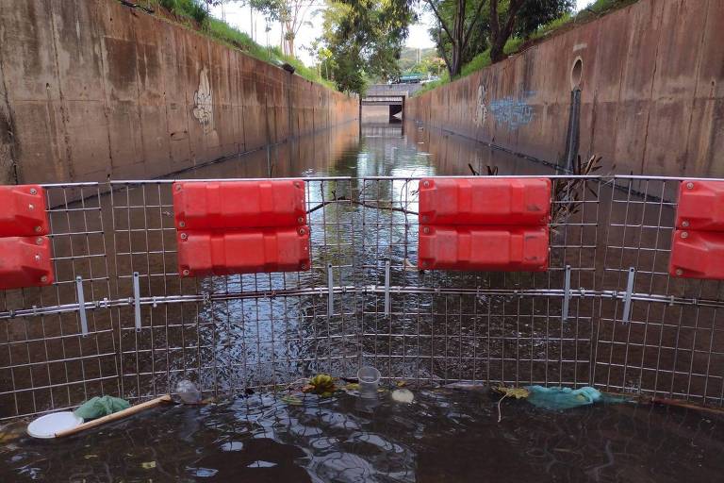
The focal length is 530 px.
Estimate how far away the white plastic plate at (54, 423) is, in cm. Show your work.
Opposite edges: (28, 435), (81, 417)
Real size ~ 31.5 cm
Apparent size = sqrt((81 - 28)**2 + (435 - 417)**2) = 56 px
Distance = focal length * real size / apparent size = 530 * 31.5 / 56 = 298.1 cm
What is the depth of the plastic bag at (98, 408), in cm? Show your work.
Opposite edges: (76, 415), (126, 399)
Real size ~ 31.4 cm
Apparent size = sqrt((126 - 76)**2 + (415 - 399)**2) = 52 px
Distance = focal length * real size / apparent size = 530 * 31.4 / 52 = 320.0 cm
